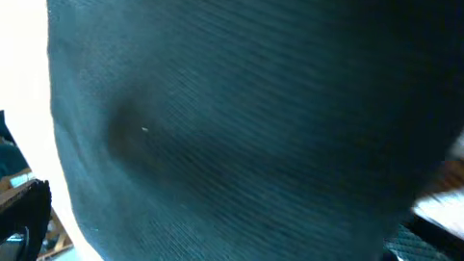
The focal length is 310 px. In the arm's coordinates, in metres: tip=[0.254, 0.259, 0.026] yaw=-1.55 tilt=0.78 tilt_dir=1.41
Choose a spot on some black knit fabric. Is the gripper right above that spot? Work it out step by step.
Black knit fabric: pixel (278, 43)
Spot straight below the gripper: (197, 198)
Error right in the image ≈ 0.023 m
Error up in the image ≈ 0.051 m
Image right, in the arm's axes = (cos(yaw), sin(yaw)) = (cos(-1.55), sin(-1.55)) = (0.021, -1.000)
Image up, in the arm's axes = (-sin(yaw), cos(yaw)) = (1.000, 0.021)
Move = error right · image right + error up · image up = 0.023 · (0.021, -1.000) + 0.051 · (1.000, 0.021) = (0.051, -0.022) m
New position = tip + move = (0.254, 0.259) + (0.051, -0.022) = (0.305, 0.237) m
Length of the move = √(0.051² + (-0.022)²) = 0.056 m
Lined up (within 0.02 m)? 0.056 ≥ 0.02, so no
